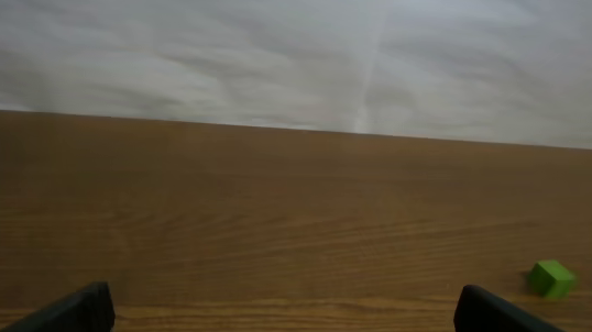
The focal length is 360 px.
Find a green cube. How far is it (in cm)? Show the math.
Position in the image: (552, 279)
Edges: (540, 294), (561, 265)
Span in pixels = sqrt((561 - 540)^2 + (294 - 265)^2) = 36 px
True span: about 3.6 cm
Depth = focal length * true span / span in pixels = 360 * 3.6 / 36 = 36.0 cm
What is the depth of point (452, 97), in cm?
65.9
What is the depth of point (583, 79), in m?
0.674
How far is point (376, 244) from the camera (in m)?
0.399
